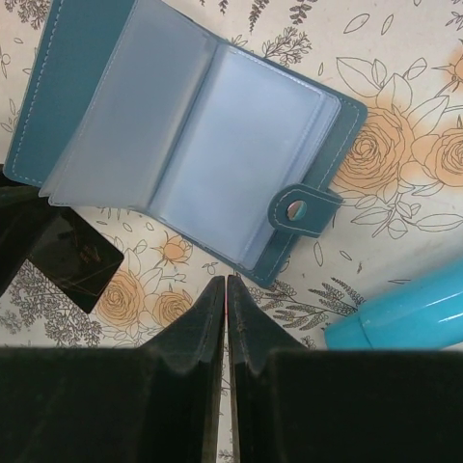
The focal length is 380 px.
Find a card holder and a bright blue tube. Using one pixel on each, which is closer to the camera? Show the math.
Card holder: at (200, 135), depth ~ 19.7 cm
Bright blue tube: at (449, 299), depth ~ 15.4 cm
Compare the depths: 15.4 < 19.7
Closer to the camera: bright blue tube
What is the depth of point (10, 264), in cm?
20.3
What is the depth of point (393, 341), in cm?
16.3
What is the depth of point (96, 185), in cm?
18.8
